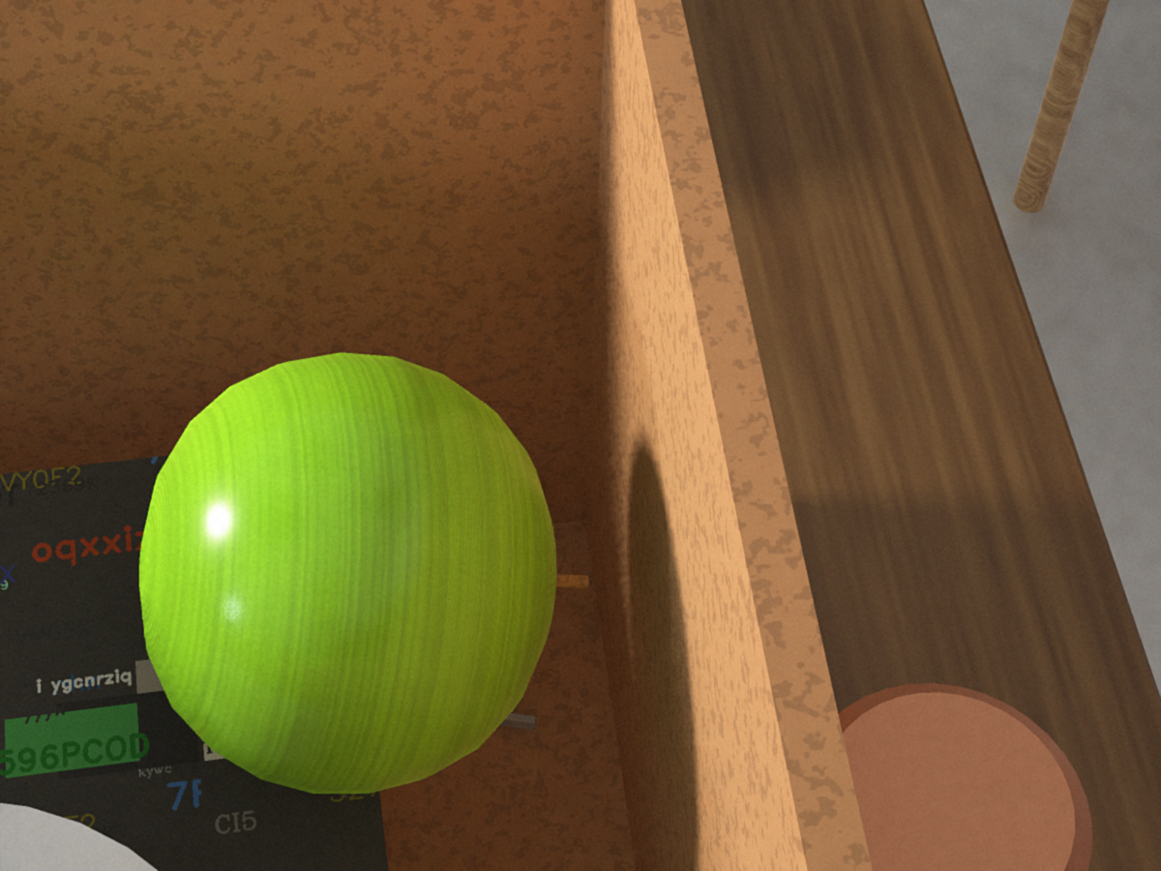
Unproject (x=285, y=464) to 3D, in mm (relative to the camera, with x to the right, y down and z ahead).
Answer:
(-51, 5, 328)

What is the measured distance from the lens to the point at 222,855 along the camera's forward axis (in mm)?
378

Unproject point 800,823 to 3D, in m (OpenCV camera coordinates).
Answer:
(0.028, 0.049, 0.243)

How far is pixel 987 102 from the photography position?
1.736 meters

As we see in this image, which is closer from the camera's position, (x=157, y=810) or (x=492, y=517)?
(x=492, y=517)

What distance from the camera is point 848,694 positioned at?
1.641ft

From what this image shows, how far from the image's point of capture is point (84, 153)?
1.278 feet

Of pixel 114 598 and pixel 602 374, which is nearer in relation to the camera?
pixel 114 598

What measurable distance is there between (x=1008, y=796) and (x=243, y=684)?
0.136 meters

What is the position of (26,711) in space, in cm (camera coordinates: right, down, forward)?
(-11.3, 5.7, 39.0)

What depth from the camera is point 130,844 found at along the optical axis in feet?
1.242

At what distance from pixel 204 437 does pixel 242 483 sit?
0.017m

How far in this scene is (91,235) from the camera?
41.0 centimetres

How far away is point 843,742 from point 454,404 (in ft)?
0.401

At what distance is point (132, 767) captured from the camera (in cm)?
38.6

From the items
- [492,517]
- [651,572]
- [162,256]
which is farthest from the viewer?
[162,256]

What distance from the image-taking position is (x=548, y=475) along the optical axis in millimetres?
506

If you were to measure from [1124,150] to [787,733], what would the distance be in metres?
1.553

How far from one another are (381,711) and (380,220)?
129 mm

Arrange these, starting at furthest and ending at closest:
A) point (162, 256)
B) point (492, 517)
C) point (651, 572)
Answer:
point (162, 256) > point (651, 572) > point (492, 517)

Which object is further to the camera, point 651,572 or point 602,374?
point 602,374

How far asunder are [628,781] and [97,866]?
17.6 cm

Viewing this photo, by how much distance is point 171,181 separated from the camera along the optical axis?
0.399 metres
